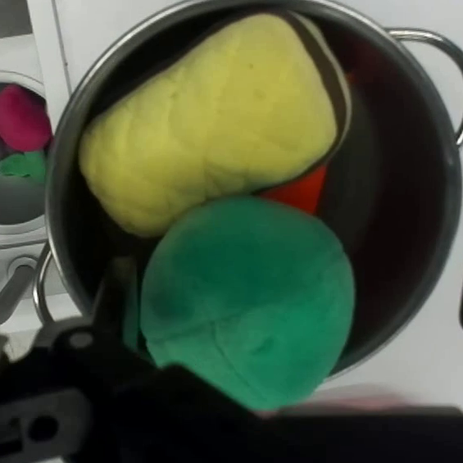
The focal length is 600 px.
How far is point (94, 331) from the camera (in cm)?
11.7
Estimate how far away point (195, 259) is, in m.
0.156
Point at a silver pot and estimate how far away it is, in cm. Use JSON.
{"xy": [411, 189], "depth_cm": 19.8}
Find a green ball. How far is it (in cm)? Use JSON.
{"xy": [248, 296], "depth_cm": 15.0}
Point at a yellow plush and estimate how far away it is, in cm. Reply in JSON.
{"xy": [211, 124], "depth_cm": 16.8}
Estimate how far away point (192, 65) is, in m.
0.167
